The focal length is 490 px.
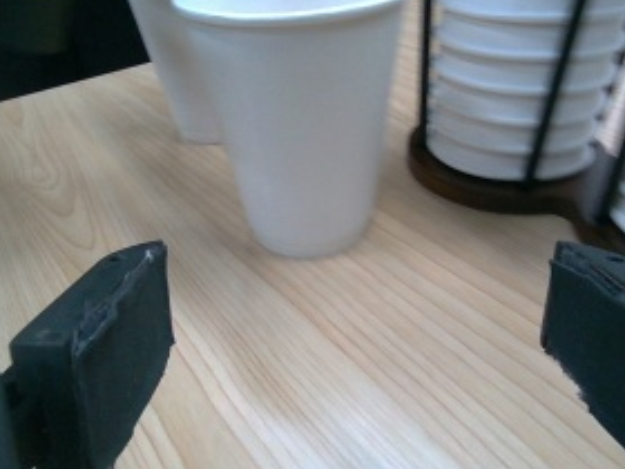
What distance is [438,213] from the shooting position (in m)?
0.246

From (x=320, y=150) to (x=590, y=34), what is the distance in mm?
121

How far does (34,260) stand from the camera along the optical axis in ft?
0.786

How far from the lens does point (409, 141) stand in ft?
0.924

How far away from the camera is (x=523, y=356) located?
0.175 m

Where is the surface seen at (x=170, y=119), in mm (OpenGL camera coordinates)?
(-105, 86, -362)

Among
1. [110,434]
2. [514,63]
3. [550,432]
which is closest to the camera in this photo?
[110,434]

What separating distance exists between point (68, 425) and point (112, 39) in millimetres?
1216

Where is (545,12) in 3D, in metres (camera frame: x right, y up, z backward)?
(0.093, 0.089, -0.193)

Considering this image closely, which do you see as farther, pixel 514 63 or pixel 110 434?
pixel 514 63

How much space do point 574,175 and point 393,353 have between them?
14.0 centimetres

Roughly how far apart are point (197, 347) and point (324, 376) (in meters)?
0.052

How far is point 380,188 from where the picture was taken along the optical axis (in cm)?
26.8

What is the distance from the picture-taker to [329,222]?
0.214 meters

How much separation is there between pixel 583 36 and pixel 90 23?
112.0 centimetres

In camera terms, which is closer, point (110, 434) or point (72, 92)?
point (110, 434)

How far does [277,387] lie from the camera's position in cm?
17.2

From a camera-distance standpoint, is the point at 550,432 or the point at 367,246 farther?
the point at 367,246

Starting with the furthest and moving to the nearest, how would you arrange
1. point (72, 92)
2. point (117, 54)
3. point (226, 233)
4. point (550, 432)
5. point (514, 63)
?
1. point (117, 54)
2. point (72, 92)
3. point (226, 233)
4. point (514, 63)
5. point (550, 432)

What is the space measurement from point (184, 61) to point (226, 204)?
91mm

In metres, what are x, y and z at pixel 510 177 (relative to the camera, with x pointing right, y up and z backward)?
(0.097, 0.028, -0.237)

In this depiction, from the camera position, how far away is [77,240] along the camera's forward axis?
0.250 m

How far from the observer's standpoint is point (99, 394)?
2.69 inches
